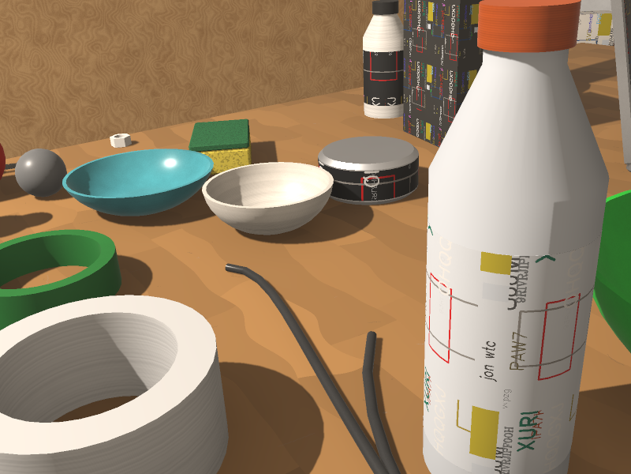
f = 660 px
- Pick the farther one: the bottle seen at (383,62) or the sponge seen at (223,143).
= bottle
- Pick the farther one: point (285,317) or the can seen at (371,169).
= can seen at (371,169)
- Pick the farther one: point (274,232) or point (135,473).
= point (274,232)
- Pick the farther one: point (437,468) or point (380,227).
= point (380,227)
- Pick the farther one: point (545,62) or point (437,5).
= point (437,5)
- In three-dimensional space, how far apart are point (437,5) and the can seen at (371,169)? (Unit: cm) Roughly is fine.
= 20
